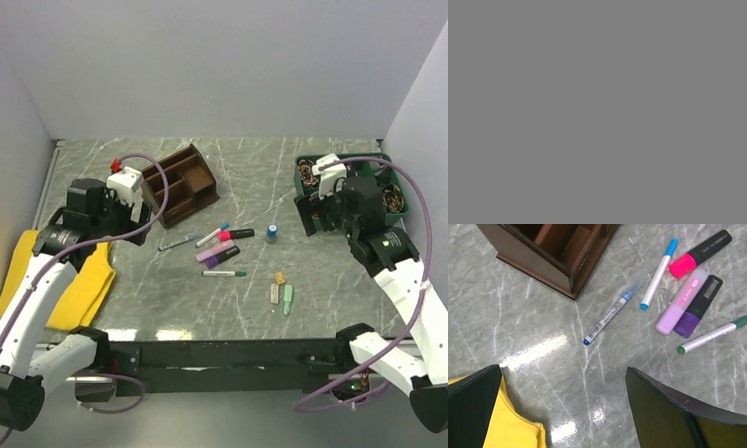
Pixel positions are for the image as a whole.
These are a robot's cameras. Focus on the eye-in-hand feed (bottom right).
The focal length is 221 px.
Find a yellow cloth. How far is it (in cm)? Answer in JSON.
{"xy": [516, 445], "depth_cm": 30.7}
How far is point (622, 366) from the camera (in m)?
0.345
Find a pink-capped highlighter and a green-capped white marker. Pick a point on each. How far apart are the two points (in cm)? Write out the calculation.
Pink-capped highlighter: at (701, 254), depth ≈ 33.4 cm
Green-capped white marker: at (713, 334), depth ≈ 33.1 cm
Offset across the image ≈ 12.4 cm
Depth offset = 33.4 - 33.1 = 0.3 cm
Distance = √(offset across the image² + depth offset²) = √(12.4² + 0.3²) = 12.4 cm
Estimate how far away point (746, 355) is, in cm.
33.8
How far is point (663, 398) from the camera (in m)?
0.090
